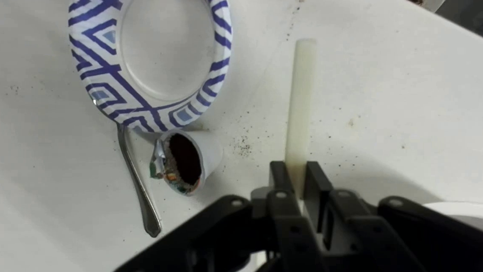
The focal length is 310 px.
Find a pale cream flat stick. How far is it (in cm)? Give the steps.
Location: (302, 97)
Endpoints: (288, 116), (310, 118)
Span in the image = √((310 - 288)² + (118 - 116)²) = 22 px
True span ≈ 1.0 cm
Distance = focal length × true span / span in the image = 310 × 1.0 / 22 = 14.1 cm
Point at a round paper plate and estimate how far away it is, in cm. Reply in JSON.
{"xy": [169, 42], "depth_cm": 27.0}
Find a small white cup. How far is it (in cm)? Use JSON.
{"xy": [210, 150], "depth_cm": 25.8}
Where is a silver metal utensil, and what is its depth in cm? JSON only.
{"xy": [138, 183], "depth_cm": 32.8}
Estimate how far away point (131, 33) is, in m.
0.282
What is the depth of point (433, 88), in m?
0.208
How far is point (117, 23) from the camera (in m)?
0.280
